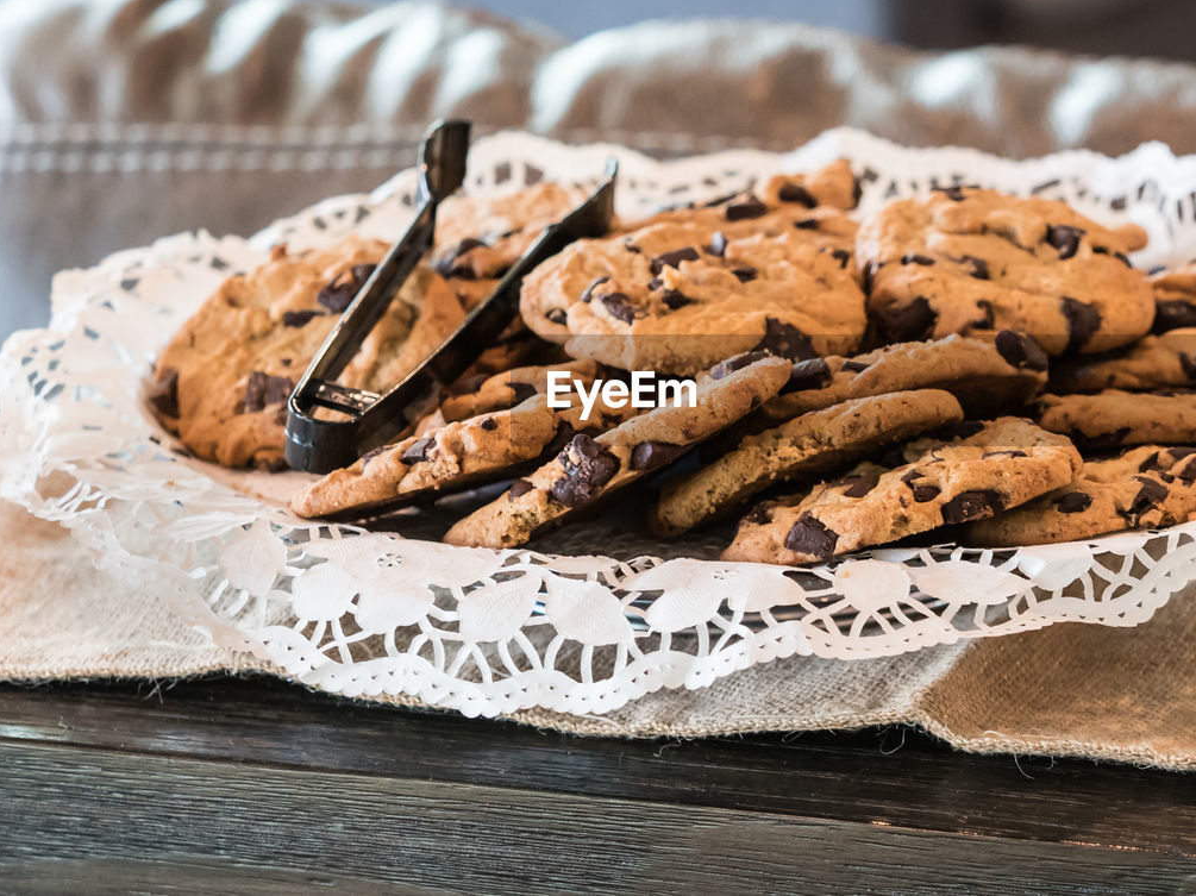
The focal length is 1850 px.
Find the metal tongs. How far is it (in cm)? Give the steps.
Location: (375, 299)
Endpoints: (296, 467), (607, 160)
Size in the image = sqrt((607 - 296)**2 + (467 - 160)**2) = 437 px
True size ~ 10.4 cm
Distance from the camera = focal length * true size / size in the image = 1850 * 10.4 / 437 = 44.0 cm
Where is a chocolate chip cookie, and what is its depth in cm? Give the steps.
Location: (912, 494)
Endpoints: (722, 555), (1070, 443)
Size in the image = sqrt((1070 - 722)**2 + (555 - 443)**2) = 366 px
True size ~ 7.6 cm
Distance from the camera = focal length * true size / size in the image = 1850 * 7.6 / 366 = 38.4 cm
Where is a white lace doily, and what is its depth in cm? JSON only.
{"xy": [618, 578], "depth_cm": 38.4}
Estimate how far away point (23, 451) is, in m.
0.438
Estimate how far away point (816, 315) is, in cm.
44.1
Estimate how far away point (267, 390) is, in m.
0.454
